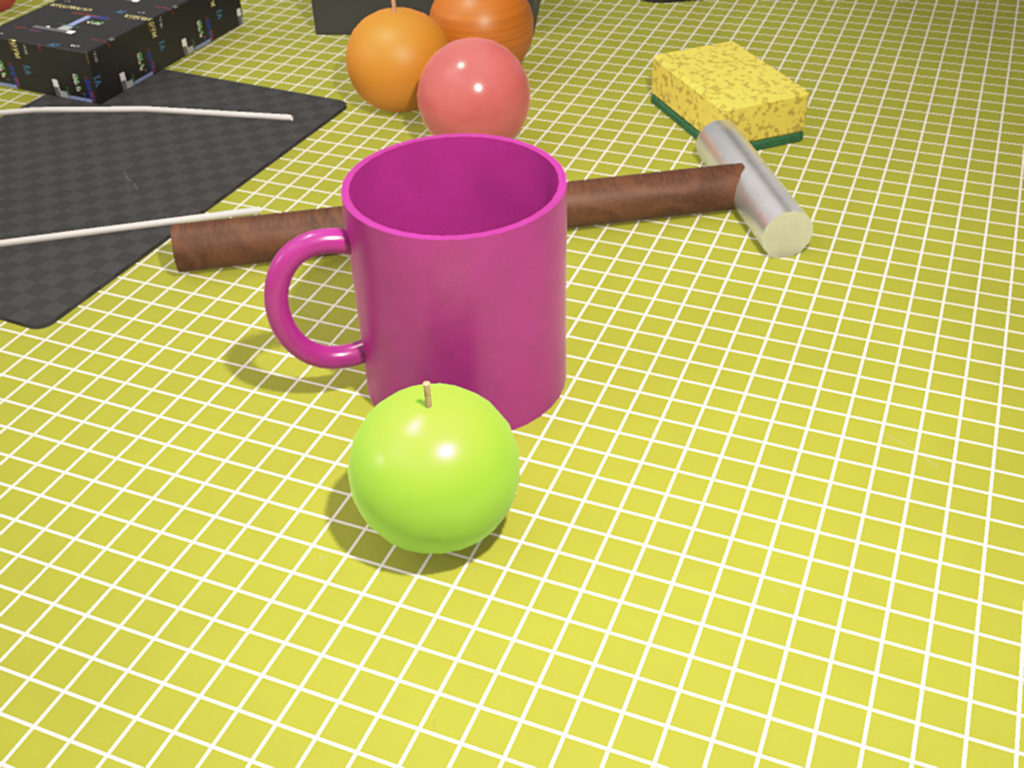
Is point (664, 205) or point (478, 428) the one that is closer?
point (478, 428)

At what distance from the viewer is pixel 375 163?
458 mm

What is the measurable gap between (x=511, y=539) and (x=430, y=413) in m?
0.064

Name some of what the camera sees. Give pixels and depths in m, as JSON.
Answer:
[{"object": "sponge", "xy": [729, 94], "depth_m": 0.648}]

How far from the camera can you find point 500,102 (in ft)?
2.052

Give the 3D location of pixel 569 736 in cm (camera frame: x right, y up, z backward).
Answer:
(1.8, -11.0, -34.6)

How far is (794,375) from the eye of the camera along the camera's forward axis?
1.598 feet

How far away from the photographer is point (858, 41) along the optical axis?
0.792 m

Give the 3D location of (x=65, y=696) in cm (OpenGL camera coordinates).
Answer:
(-14.6, -10.2, -36.3)

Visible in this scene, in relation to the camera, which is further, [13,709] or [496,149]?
[496,149]

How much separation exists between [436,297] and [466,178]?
8.6 centimetres

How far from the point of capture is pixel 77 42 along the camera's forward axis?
72.8 cm

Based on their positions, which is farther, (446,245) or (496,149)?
(496,149)

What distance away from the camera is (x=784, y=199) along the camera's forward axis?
1.832ft

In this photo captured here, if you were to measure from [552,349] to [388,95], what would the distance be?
0.298 meters

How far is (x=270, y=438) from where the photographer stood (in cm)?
46.4

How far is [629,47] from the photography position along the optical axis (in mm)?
796

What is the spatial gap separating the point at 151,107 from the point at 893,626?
56.6 centimetres
